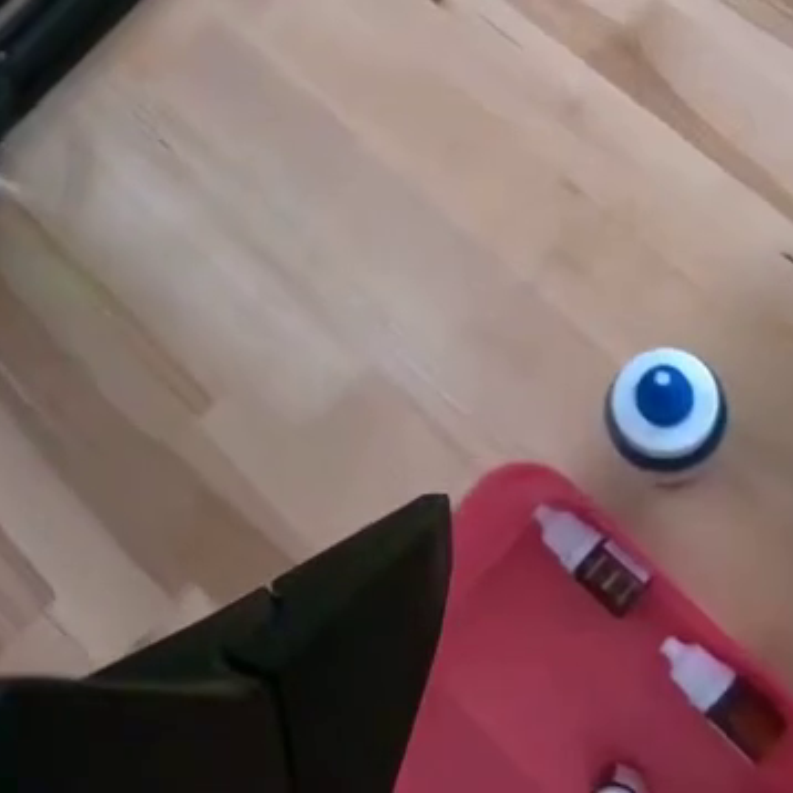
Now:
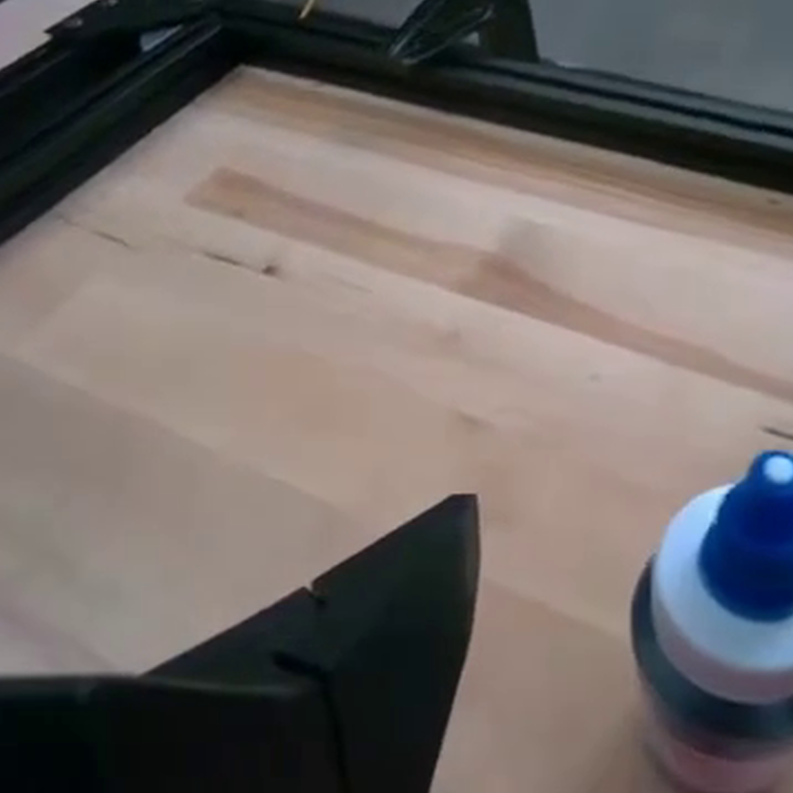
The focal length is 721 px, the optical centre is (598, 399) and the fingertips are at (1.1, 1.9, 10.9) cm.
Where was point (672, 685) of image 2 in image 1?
[619, 440]
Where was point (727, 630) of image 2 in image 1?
[642, 428]
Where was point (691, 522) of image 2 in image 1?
[630, 375]
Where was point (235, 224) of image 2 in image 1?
out of view
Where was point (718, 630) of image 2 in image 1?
[638, 427]
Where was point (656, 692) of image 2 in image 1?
[613, 438]
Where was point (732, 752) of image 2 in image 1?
[652, 469]
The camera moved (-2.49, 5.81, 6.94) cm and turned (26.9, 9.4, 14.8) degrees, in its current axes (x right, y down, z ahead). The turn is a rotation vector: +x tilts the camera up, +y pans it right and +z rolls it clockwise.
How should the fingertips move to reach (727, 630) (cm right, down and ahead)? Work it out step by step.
Match in image 1: (642, 428)
Lens distortion: small
Without the rotation = (642, 428) rotated by (-26.9, -9.4, -14.8) degrees = (576, 801)
Parallax in y = 801 - 630 = 171 px
Pixels from centre = 801 - 399 = 402 px
Depth = (focal length * move down - pixels from centre * move ahead) / parallax = (721 * 5.81 - 402 * 6.94) / 171 = (4189.01 - 2789.88) / 171 = 1399.13 / 171 = 8.2 cm
Right of the camera = (x - centre x) * depth / focal length = (727 - 598) * 8.2 / 721 = 1.5 cm
Down from the camera = (y - centre y) * depth / focal length = (630 - 399) * 8.2 / 721 = 2.6 cm
From the fingertips = (right, down, depth) - fingertips = (1.5, 2.6, 8.2) - (1.1, 1.9, 10.9) = (0.4, 0.7, -2.7) cm
Between the fingers? maybe
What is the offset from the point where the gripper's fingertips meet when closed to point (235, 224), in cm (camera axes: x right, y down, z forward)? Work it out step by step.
Match in image 1: out of view, so can't triangulate
Depth by eye ≈ 28.7 cm
Right of the camera ≈ -14.6 cm
Down from the camera ≈ -7.0 cm
From the fingertips = (right, down, depth) - fingertips = (-14.6, -7.0, 28.7) - (1.1, 1.9, 10.9) = (-15.7, -8.9, 17.8) cm
Between the fingers? no
